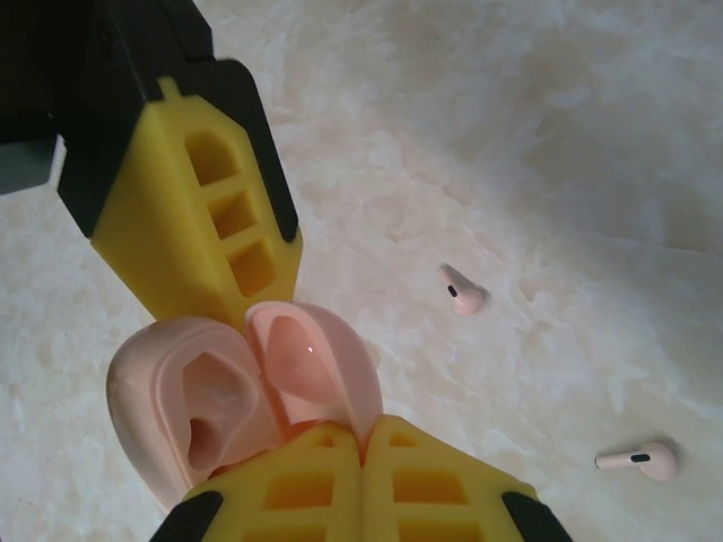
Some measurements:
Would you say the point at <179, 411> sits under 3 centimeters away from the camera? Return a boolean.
False
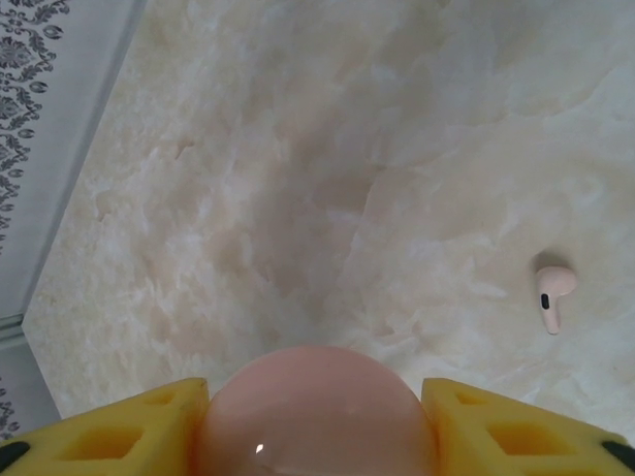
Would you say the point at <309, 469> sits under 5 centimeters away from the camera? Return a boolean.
False
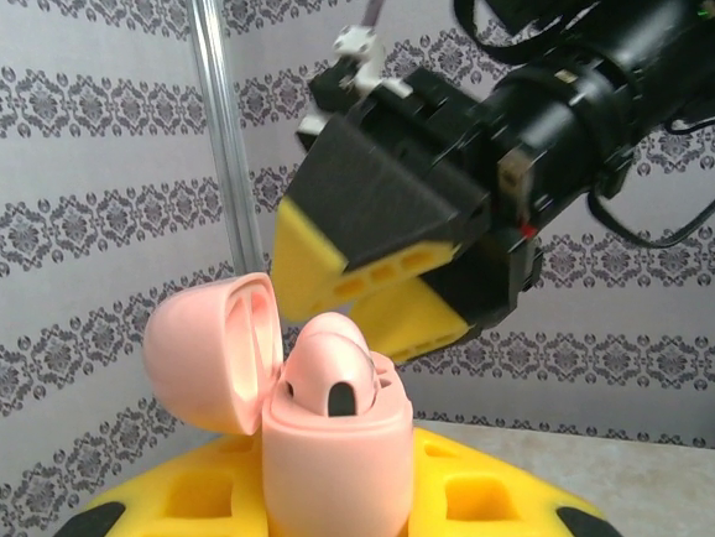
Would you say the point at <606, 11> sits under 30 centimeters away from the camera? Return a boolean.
True
